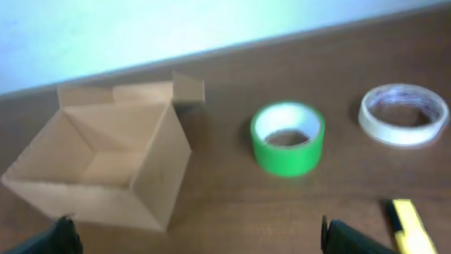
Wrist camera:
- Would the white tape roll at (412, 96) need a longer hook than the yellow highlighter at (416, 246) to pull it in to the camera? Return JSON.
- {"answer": "yes"}
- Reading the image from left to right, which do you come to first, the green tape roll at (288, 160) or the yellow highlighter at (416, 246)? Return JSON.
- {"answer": "the green tape roll"}
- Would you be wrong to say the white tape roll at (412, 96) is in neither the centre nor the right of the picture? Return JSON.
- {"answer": "yes"}
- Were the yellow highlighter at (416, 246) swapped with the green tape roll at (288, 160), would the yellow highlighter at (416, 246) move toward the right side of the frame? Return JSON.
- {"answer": "no"}
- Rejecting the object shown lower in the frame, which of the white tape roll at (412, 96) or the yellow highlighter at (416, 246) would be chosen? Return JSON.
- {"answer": "the white tape roll"}
